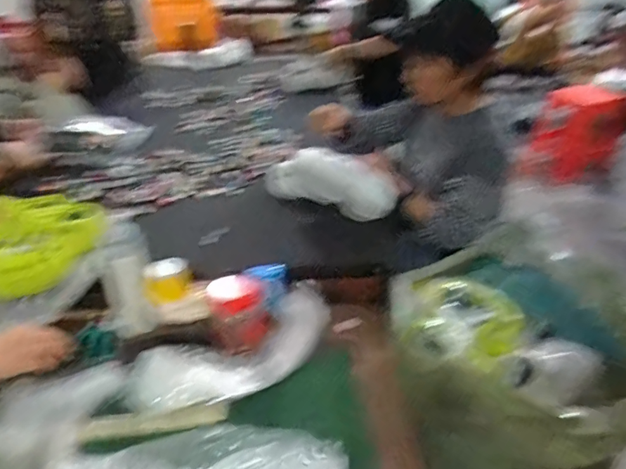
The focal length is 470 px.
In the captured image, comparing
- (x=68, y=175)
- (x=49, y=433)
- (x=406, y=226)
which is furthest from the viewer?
(x=68, y=175)

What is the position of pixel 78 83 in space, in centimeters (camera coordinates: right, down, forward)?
(-114.6, -73.8, 228.8)

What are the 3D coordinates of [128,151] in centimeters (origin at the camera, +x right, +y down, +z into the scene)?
(-59.3, -26.8, 150.2)

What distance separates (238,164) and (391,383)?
2.749 ft

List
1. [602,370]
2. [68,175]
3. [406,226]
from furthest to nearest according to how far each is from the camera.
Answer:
[68,175] > [406,226] > [602,370]

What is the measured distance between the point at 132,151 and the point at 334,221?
732 mm

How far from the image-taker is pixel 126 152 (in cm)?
149.9

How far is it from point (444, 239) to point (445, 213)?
70mm

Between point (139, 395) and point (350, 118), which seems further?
point (350, 118)

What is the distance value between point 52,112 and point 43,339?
156.4 centimetres

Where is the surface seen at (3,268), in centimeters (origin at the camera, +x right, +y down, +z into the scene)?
(-60.6, 6.6, 91.4)

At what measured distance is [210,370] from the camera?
0.856 m

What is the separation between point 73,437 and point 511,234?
1040 mm

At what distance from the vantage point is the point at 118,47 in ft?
7.902

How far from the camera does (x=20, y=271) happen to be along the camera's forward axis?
925mm

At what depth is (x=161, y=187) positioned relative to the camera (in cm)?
128.7

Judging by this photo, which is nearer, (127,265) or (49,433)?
(49,433)

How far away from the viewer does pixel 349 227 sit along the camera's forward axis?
1250 millimetres

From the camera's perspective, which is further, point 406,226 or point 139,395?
point 406,226

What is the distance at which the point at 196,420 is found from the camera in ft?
2.595

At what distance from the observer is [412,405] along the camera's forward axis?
2.674 ft

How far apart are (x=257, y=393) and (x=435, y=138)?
0.968 meters

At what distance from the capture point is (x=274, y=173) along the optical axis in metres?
1.252
